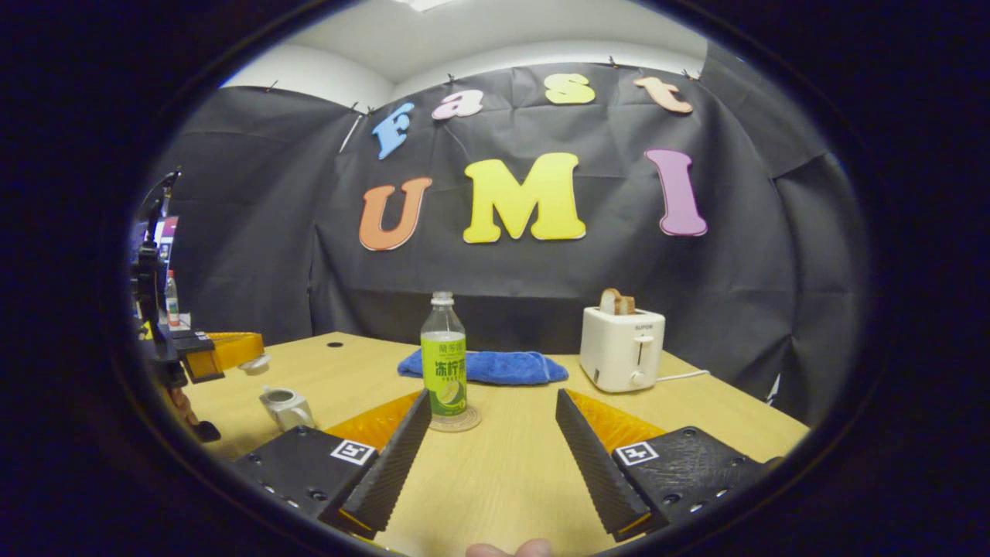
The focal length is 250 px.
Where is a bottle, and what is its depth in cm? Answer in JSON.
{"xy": [442, 333], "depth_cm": 30.8}
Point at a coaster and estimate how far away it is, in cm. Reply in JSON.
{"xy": [459, 422], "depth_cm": 31.1}
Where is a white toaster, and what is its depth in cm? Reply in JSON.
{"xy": [620, 337], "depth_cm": 37.4}
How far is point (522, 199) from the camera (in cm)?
67.7
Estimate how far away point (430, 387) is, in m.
0.305
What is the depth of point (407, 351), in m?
0.678
